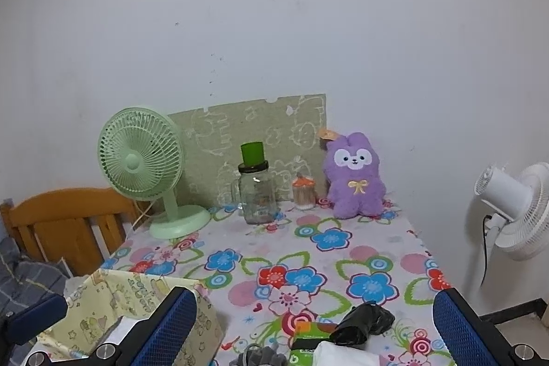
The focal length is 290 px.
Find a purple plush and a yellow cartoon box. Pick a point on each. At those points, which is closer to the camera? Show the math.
Purple plush: at (351, 164), depth ≈ 67.1 cm
Yellow cartoon box: at (108, 296), depth ≈ 34.6 cm
Comparison: 34.6 < 67.1
Closer: yellow cartoon box
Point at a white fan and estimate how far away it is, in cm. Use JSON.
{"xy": [529, 205], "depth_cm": 60.7}
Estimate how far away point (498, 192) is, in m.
0.631
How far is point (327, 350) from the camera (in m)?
0.273
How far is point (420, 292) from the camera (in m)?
0.407
